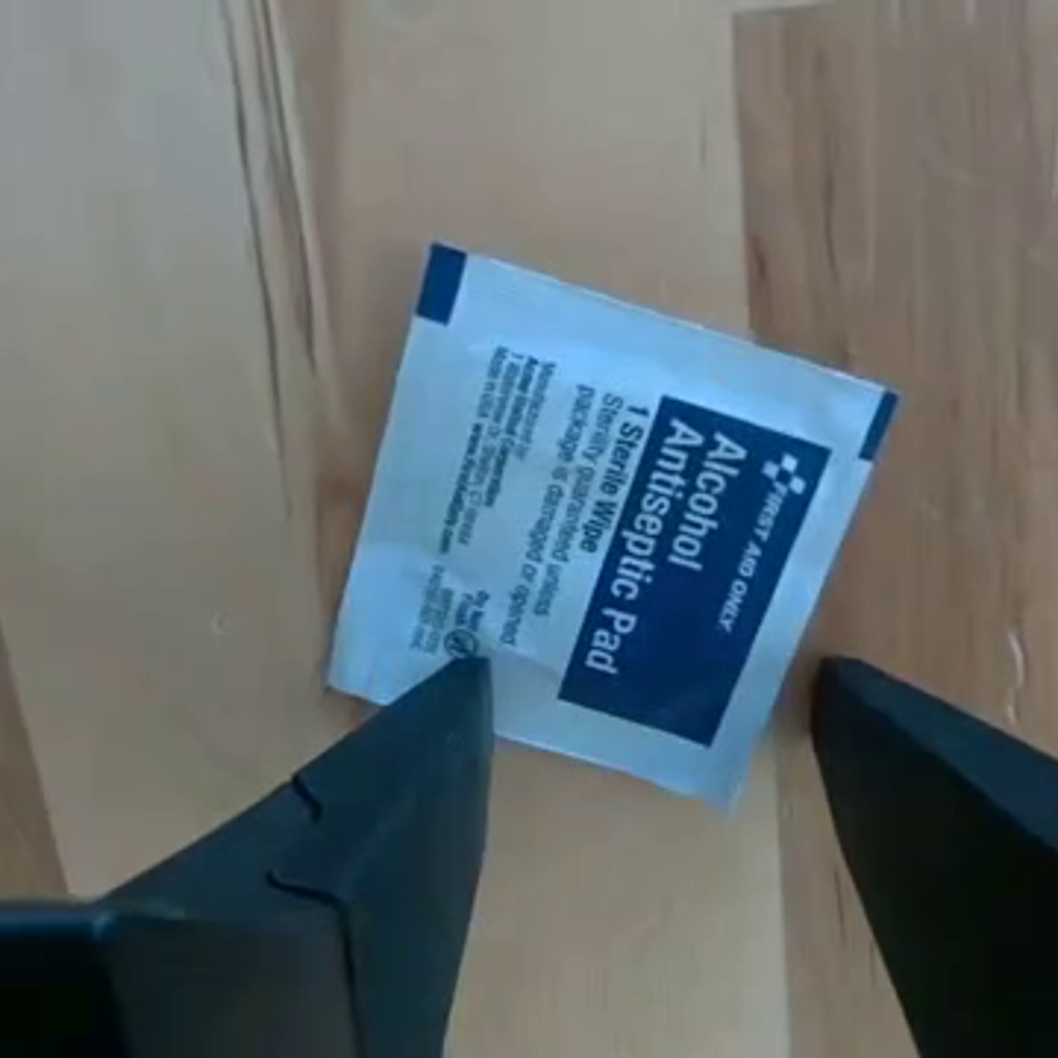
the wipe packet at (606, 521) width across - 4.5 cm
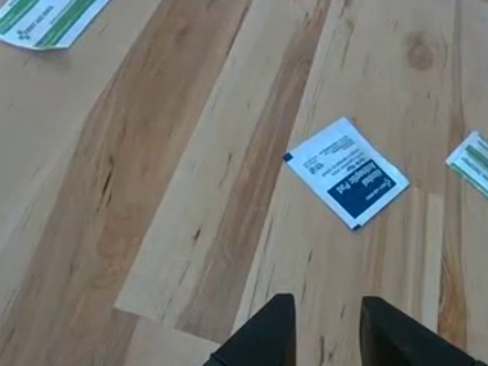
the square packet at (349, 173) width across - 5.1 cm
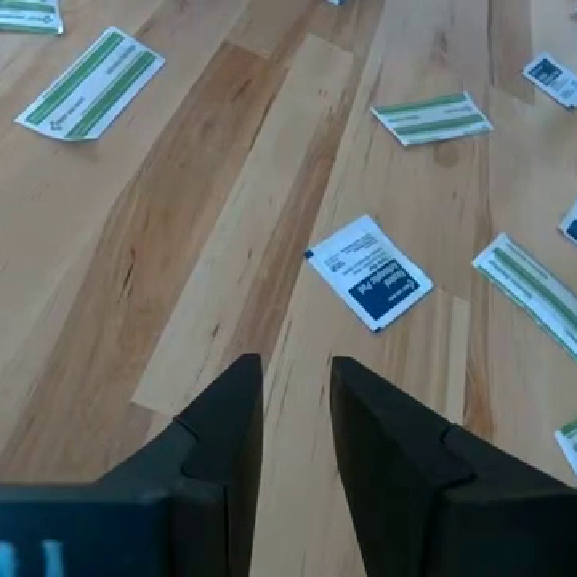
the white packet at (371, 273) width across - 5.1 cm
